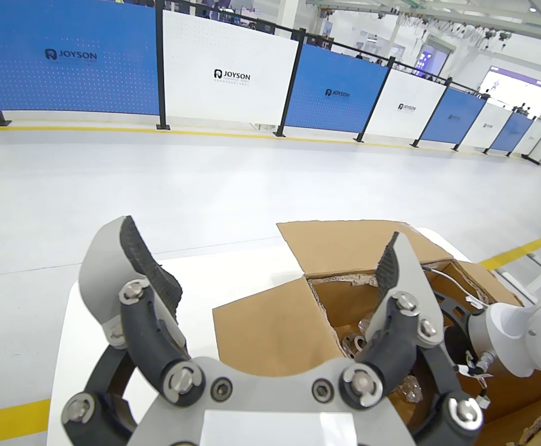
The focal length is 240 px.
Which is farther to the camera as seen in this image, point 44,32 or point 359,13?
point 359,13

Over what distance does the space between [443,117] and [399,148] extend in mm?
940

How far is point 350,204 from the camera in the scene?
2163 millimetres

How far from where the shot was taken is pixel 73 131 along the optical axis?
2.08 meters

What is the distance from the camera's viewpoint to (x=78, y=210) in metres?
1.36

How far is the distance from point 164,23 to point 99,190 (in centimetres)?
162.3

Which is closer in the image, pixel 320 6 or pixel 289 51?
pixel 289 51

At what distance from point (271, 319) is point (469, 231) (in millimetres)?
2833

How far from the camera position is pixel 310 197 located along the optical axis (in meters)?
2.10

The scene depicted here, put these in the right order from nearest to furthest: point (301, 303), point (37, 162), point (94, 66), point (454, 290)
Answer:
point (301, 303)
point (454, 290)
point (37, 162)
point (94, 66)

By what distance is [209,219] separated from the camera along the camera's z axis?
155.4 centimetres

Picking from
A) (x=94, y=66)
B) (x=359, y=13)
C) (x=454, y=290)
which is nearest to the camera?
(x=454, y=290)

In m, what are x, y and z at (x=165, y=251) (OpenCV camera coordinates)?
(-0.558, 0.152, 1.271)

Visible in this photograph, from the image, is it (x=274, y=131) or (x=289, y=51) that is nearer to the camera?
(x=289, y=51)

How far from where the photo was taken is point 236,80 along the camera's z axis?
253.8 centimetres

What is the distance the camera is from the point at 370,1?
5.48 metres

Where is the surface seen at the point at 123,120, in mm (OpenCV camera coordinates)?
(-1486, -1042, 2371)

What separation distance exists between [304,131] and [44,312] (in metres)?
3.31

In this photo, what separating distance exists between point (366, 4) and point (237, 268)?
25.148ft

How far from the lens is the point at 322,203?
2067mm

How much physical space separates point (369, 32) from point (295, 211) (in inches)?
260.64

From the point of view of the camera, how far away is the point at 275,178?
7.338 feet

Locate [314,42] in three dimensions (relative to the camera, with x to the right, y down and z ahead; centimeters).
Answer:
(63.0, -255.7, 332.5)
